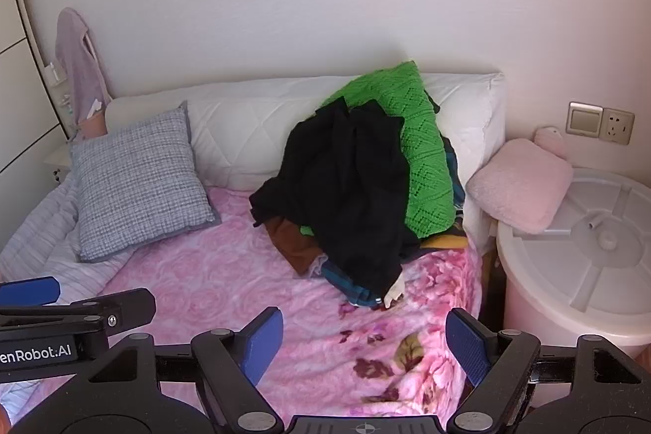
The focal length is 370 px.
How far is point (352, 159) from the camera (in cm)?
65.4
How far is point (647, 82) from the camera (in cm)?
56.6
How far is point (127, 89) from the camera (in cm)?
126.2
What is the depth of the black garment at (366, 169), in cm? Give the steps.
Actual size ≈ 26.9 cm
Edge pixels: (319, 245), (399, 117)
Size in the image = √((399 - 319)² + (245 - 117)²) = 151 px
Distance from the camera = focal length · actual size / size in the image = 370 · 26.9 / 151 = 65.9 cm
